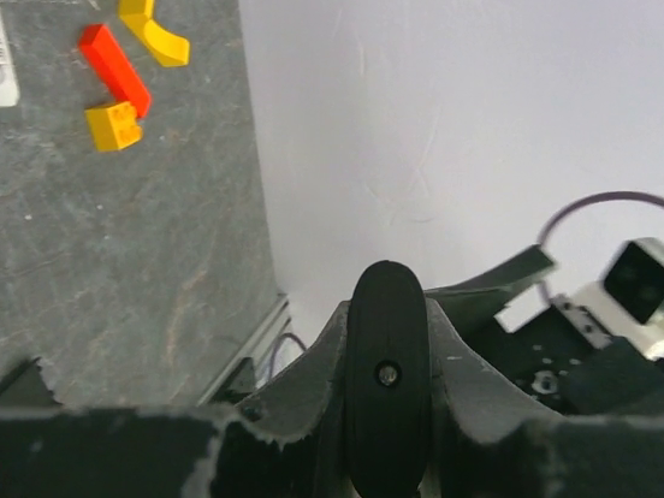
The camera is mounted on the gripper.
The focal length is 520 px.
Query: How much distance separates the camera from point (438, 238)? Give it in cm.
Result: about 81.3 centimetres
Query: How much distance separates the camera from point (425, 421)? Give it in cm.
Result: about 8.6 centimetres
Query: What distance separates point (73, 166) from the camera? Give it in cm.
Result: about 39.5 centimetres
Query: nearer the camera? point (486, 274) or point (262, 48)
Result: point (486, 274)
